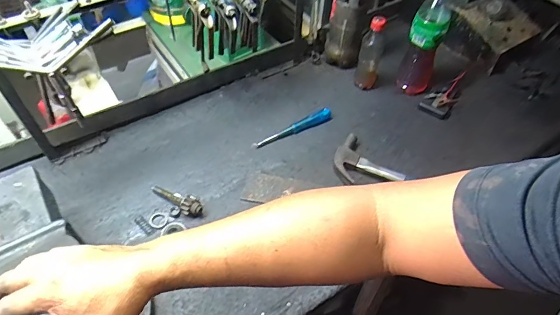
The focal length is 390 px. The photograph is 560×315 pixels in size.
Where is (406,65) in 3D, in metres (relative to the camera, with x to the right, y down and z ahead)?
(0.307, -0.222, 0.945)

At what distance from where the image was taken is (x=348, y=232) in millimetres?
373

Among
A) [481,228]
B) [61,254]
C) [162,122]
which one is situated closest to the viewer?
[481,228]

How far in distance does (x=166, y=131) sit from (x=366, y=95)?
511 millimetres

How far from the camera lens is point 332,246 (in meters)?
0.37

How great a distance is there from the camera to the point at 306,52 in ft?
3.58

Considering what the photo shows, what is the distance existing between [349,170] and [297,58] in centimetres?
40.6

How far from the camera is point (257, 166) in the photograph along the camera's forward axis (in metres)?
0.86

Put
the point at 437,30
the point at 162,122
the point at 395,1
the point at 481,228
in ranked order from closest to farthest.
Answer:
the point at 481,228, the point at 437,30, the point at 162,122, the point at 395,1

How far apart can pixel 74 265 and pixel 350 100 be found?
0.75 meters

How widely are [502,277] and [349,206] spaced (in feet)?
0.46

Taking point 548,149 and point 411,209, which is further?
point 548,149

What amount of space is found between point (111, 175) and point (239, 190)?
0.29m

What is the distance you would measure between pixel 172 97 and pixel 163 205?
319 mm

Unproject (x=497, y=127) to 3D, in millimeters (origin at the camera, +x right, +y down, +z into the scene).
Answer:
(526, -72, 943)

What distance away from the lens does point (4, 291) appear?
37.3 cm

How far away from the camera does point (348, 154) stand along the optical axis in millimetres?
853

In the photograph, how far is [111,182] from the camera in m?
0.84

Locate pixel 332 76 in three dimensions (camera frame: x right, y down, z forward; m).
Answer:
(0.139, -0.217, 1.042)

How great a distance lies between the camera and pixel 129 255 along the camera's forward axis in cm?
38.5

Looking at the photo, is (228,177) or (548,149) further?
(548,149)

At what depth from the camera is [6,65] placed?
1.918ft

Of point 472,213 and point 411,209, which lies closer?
point 472,213
